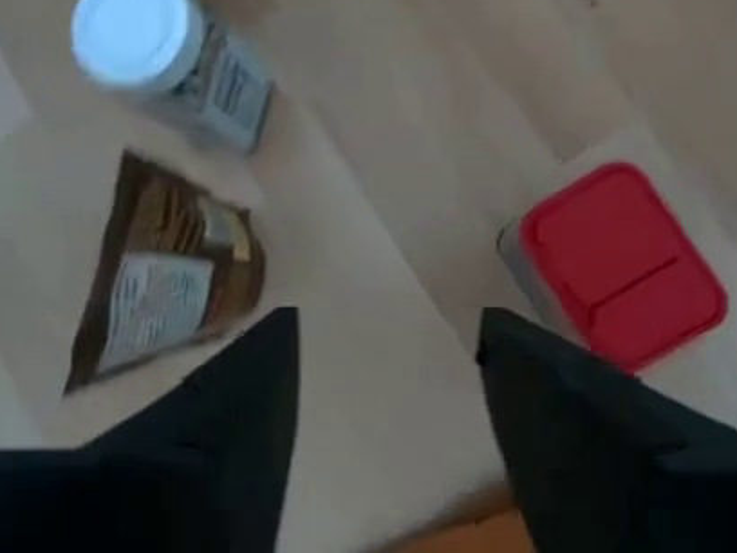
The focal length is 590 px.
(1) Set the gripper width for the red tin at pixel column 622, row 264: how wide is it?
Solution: 50 millimetres
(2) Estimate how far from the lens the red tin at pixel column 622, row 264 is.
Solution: 201 millimetres
